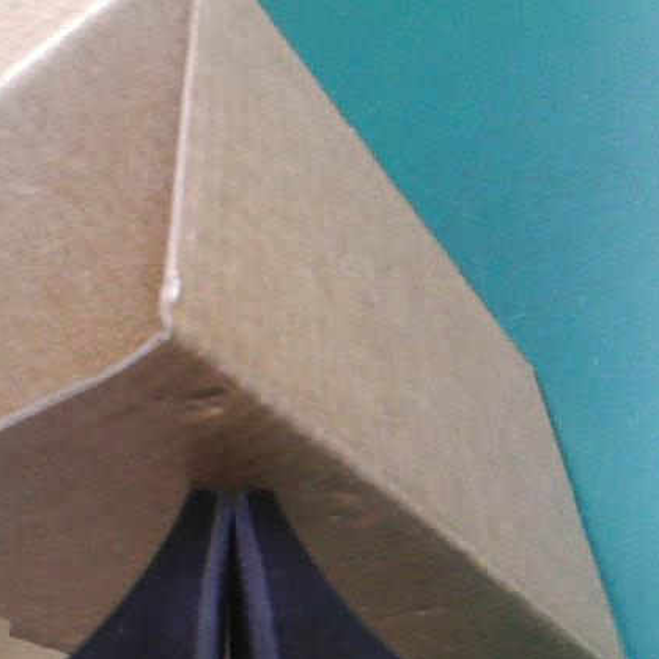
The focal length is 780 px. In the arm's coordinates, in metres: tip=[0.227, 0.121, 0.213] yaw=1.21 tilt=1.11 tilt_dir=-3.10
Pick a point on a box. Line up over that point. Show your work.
Box: pixel (349, 315)
Where the gripper would land: (423, 639)
Error right in the picture ≈ 0.021 m (as if seen from straight overhead; perspective puts the point's pixel left of the landing spot)
Error up in the picture ≈ 0.041 m
Picture right, in the arm's axes = (cos(yaw), sin(yaw)) = (cos(1.21), sin(1.21)) = (0.353, 0.936)
Picture up, in the arm's axes = (-sin(yaw), cos(yaw)) = (-0.936, 0.353)
Move = error right × picture right + error up × picture up = 0.021 × (0.353, 0.936) + 0.041 × (-0.936, 0.353) = (-0.031, 0.034) m
Target = tip + move = (0.227, 0.121) + (-0.031, 0.034) = (0.196, 0.155) m
Distance to move = √((-0.031)² + 0.034²) = 0.046 m
Lined up before the move (within 0.02 m)? 0.046 ≥ 0.02, so no
